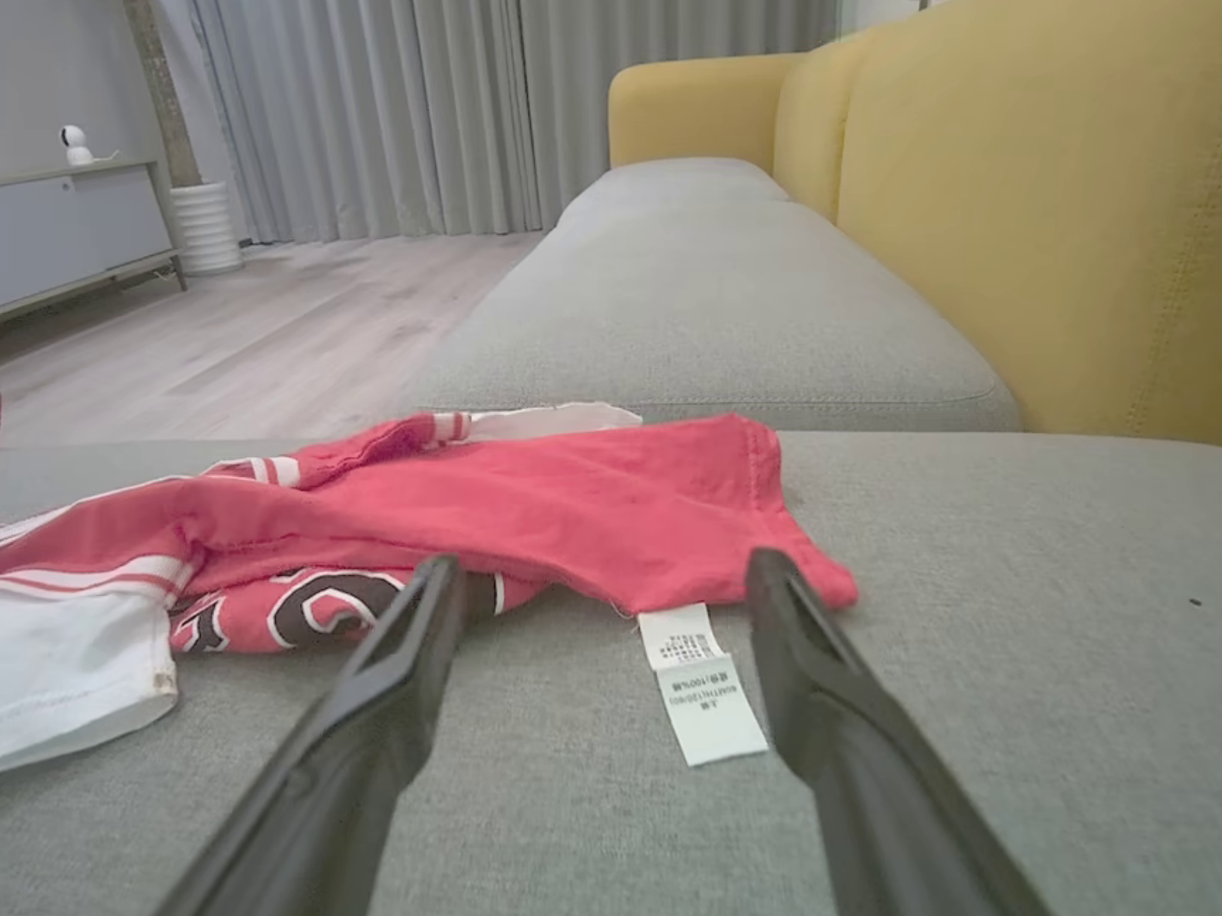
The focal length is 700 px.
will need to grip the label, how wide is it 3 centimeters.
